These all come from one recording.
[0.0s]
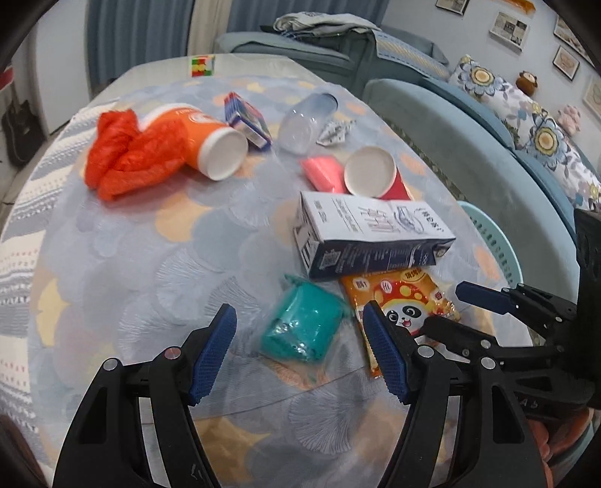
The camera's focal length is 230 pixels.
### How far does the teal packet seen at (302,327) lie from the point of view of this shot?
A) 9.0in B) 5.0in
B

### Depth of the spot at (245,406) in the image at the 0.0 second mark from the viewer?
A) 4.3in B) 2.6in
A

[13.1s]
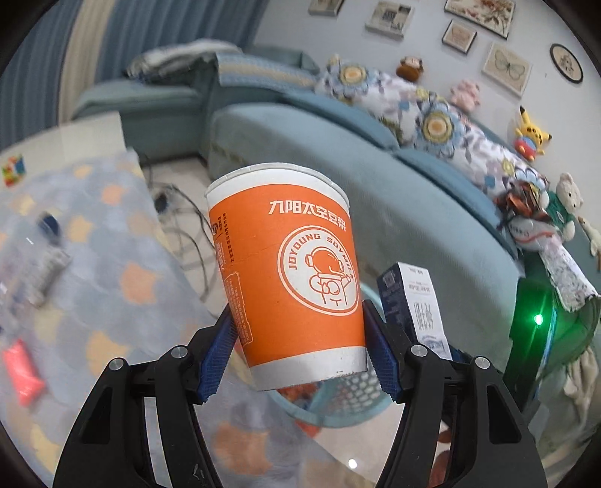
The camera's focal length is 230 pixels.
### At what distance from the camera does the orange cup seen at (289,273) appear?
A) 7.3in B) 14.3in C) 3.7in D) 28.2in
C

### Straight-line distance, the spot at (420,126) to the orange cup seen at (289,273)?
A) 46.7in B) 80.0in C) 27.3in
A

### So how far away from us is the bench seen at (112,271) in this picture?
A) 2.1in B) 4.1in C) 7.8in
C

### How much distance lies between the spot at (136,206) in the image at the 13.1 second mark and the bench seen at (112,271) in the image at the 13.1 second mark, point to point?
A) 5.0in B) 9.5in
A

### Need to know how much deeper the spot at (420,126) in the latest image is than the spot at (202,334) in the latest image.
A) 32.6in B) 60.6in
A

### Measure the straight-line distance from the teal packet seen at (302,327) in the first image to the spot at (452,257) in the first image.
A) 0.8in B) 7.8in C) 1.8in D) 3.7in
B

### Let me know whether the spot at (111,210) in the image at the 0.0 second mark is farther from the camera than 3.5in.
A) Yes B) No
A

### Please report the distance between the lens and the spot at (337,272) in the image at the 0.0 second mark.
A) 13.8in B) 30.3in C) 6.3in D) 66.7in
C

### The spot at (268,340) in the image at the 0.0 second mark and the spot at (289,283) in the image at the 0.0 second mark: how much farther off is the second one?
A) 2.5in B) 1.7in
B

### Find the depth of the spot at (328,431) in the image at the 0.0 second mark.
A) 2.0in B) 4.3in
B

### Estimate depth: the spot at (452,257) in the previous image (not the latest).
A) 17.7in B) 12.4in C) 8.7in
C

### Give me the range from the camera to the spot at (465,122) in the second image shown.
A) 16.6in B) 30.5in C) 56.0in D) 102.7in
B

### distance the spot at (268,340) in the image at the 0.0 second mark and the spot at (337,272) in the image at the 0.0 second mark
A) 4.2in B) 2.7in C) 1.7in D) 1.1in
B

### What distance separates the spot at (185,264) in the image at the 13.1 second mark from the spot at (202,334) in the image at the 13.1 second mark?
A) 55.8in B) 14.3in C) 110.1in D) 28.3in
D

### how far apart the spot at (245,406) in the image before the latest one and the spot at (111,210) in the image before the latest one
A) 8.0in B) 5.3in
A

